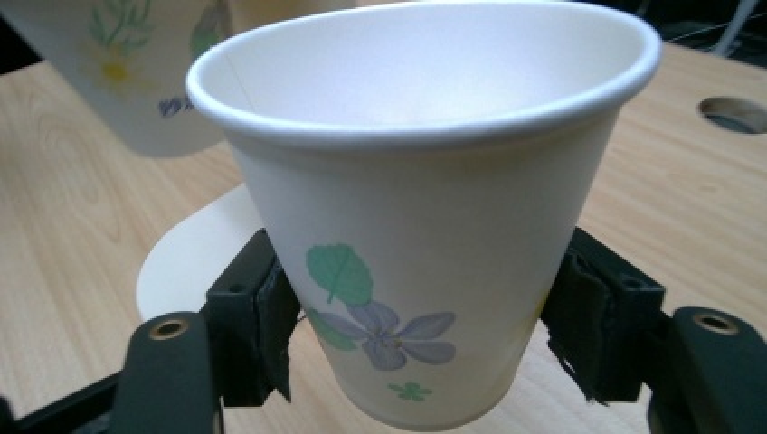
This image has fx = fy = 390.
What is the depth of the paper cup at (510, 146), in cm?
5.6
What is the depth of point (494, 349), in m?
0.073
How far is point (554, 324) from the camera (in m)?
0.088
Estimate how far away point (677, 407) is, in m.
0.063
